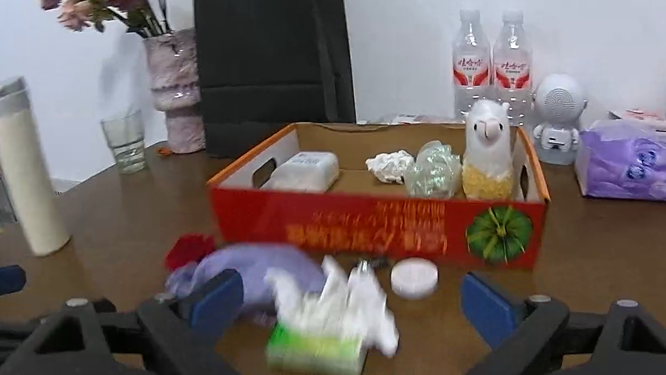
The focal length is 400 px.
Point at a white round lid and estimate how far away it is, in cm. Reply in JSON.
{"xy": [414, 278], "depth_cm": 32.4}
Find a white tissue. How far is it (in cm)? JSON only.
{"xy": [348, 307], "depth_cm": 25.9}
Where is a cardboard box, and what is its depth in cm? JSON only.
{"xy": [366, 216], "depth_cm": 35.0}
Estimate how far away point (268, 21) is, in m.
0.573
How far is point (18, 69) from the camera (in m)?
1.038
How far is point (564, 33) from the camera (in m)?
0.535
